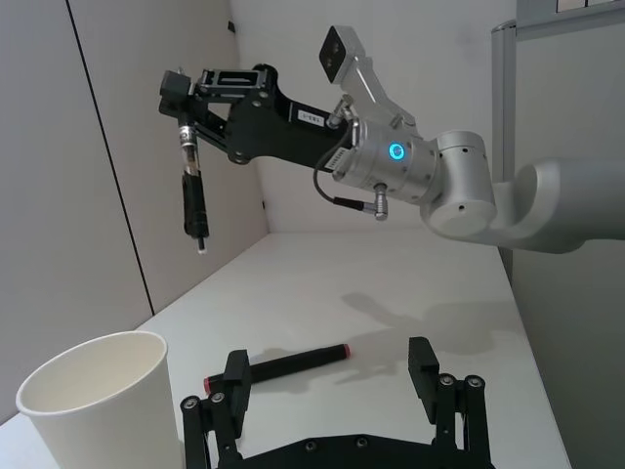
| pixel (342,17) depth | 78.0 cm. |
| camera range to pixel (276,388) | 38.3 cm. |
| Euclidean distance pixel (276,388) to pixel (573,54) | 74.6 cm. |
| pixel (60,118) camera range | 43.8 cm. |
